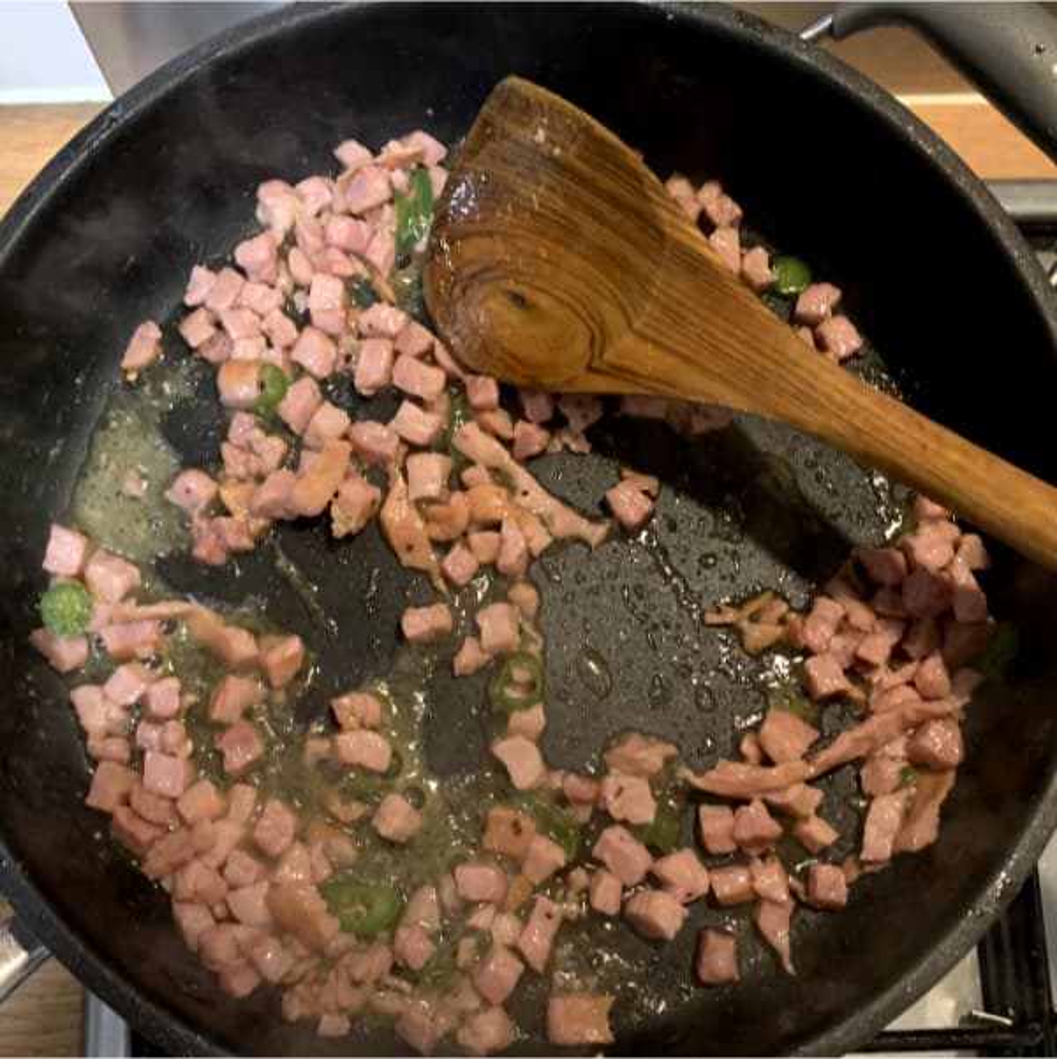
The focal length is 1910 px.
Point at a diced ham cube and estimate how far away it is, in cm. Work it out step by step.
Position in the image: (539, 933)
Opposite edges: (532, 968), (548, 897)
Size in pixels = √((548 - 532)² + (968 - 897)²) = 73 px
Actual size ≈ 1.9 cm
Distance from the camera = focal length · actual size / size in pixels = 1910 · 1.9 / 73 = 49.7 cm
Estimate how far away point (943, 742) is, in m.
0.516
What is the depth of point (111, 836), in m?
0.513
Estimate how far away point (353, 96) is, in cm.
56.0
